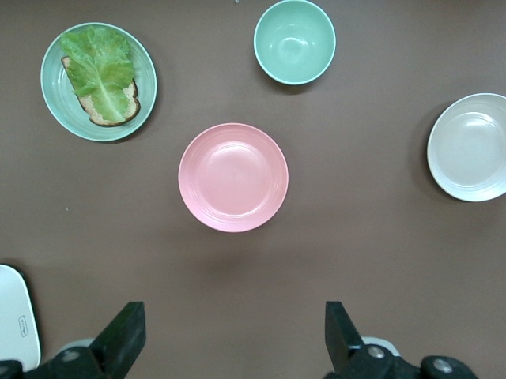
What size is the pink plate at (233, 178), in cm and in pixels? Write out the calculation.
True size ~ 20.0 cm
Opposite edges: (194, 138), (272, 217)
Size in pixels = sqrt((272 - 194)**2 + (217 - 138)**2) = 111 px
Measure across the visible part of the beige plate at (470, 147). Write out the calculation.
True size ~ 19.1 cm
Opposite edges: (466, 96), (466, 200)
Size in pixels = 200 - 96 = 104 px
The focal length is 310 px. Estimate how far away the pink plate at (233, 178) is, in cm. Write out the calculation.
Depth = focal length * true size / size in pixels = 310 * 20.0 / 111 = 55.9 cm
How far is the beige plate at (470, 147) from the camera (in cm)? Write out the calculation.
Depth = focal length * true size / size in pixels = 310 * 19.1 / 104 = 56.9 cm
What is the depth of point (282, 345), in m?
0.62
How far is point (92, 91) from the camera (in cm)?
52.4
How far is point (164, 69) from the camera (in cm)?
55.1
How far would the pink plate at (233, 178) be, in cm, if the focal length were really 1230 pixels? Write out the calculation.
Depth = focal length * true size / size in pixels = 1230 * 20.0 / 111 = 221.6 cm
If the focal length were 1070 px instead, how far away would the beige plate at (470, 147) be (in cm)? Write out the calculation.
Depth = focal length * true size / size in pixels = 1070 * 19.1 / 104 = 196.5 cm
